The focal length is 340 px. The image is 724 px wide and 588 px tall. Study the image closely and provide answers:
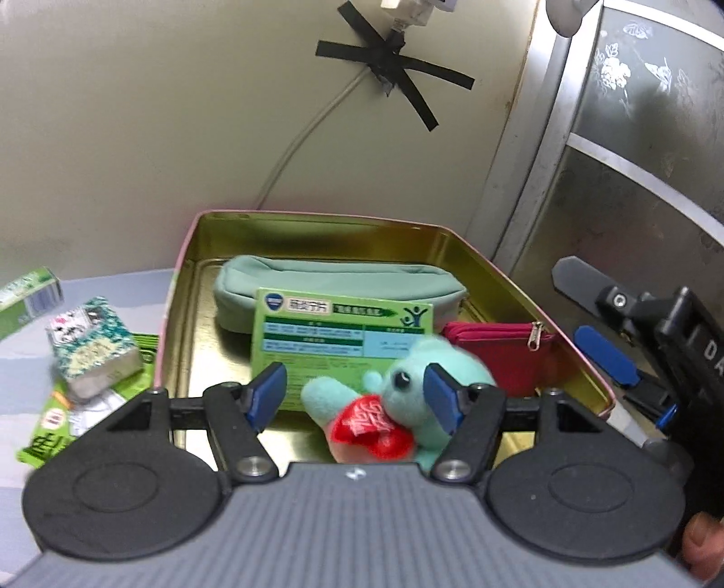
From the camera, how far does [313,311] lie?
0.207m

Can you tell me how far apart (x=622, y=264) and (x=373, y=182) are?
38.2cm

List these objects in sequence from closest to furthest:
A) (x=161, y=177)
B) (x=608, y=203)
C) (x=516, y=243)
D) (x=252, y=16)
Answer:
(x=252, y=16), (x=161, y=177), (x=608, y=203), (x=516, y=243)

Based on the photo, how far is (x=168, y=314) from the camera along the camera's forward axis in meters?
0.174

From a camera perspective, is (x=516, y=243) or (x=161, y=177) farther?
(x=516, y=243)

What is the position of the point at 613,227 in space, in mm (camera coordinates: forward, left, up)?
(378, -379, 96)

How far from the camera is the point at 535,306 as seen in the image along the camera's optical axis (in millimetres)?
284

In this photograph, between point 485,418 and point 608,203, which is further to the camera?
point 608,203

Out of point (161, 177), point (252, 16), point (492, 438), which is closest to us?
point (492, 438)

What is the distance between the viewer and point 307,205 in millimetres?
382

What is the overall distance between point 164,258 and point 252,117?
0.175 meters

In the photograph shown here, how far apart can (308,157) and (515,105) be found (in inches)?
13.64

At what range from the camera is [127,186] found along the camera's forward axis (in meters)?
0.259

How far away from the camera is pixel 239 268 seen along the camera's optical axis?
262 mm

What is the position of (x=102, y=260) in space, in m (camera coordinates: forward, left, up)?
(0.282, 0.268, 0.034)

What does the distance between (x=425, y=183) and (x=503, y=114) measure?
0.186 m

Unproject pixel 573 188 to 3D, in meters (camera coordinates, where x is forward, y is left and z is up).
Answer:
(0.424, -0.339, 0.161)

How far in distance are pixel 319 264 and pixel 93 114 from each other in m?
0.269

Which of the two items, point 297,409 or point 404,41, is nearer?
point 297,409

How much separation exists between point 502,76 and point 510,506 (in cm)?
53.8

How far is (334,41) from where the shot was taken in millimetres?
273

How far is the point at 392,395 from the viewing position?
0.143 m

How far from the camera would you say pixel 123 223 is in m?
0.277
